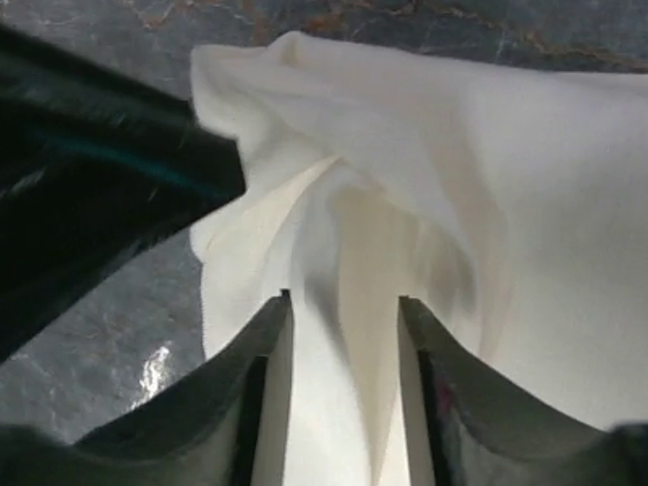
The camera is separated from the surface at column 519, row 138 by 5.7 inches.
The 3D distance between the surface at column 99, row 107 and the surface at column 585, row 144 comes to 4.0 inches.
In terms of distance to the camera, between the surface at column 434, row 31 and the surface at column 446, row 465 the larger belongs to the surface at column 434, row 31.
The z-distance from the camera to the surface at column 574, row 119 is 5.5 inches.
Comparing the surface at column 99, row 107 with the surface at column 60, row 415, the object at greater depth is the surface at column 60, row 415.
